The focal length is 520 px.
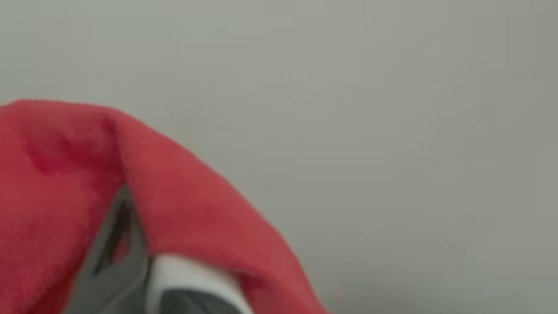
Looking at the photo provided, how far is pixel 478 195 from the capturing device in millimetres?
607

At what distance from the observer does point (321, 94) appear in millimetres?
482

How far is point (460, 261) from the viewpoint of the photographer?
671 mm

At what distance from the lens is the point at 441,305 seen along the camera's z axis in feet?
2.354

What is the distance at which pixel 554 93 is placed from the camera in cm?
54.6

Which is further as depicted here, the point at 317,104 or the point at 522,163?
the point at 522,163

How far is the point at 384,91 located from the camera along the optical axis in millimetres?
496

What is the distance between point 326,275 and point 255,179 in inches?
7.11

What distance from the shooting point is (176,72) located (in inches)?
16.99

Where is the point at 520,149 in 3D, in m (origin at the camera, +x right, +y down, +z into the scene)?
(0.238, -0.008, 0.580)

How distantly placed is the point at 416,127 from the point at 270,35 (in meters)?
0.180

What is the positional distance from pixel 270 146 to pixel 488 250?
0.325 metres

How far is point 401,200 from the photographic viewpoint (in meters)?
0.584

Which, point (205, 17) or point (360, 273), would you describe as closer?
point (205, 17)

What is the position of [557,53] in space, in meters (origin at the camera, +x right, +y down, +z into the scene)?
(0.243, -0.092, 0.519)

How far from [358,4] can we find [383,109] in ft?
0.360

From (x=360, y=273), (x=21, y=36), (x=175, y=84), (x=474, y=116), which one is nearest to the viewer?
(x=21, y=36)

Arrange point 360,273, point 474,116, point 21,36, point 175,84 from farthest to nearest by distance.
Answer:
1. point 360,273
2. point 474,116
3. point 175,84
4. point 21,36

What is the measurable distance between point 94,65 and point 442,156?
0.354 metres

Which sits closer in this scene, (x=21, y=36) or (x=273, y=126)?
(x=21, y=36)

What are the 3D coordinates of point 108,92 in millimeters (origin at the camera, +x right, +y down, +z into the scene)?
(-146, -56, 424)

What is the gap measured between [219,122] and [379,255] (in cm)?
27.4

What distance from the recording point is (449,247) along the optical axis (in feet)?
2.130
